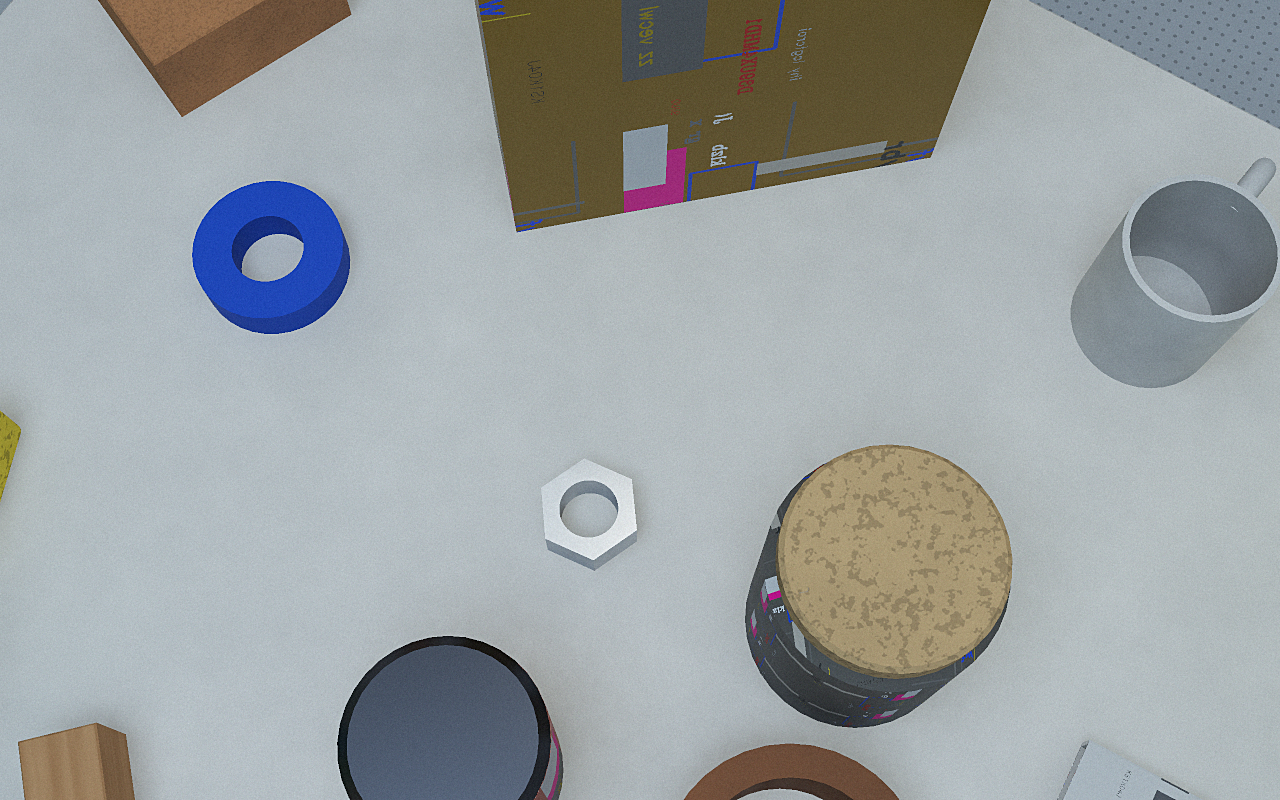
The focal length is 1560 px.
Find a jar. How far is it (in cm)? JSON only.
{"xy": [877, 585], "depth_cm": 54.0}
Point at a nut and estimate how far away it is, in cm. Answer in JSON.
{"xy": [576, 486], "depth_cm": 66.5}
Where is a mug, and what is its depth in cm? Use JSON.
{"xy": [1189, 267], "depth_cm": 70.6}
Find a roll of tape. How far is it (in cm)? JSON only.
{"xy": [254, 223], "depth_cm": 70.4}
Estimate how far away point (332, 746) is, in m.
0.645
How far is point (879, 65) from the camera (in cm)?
64.1
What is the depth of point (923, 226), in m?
0.722
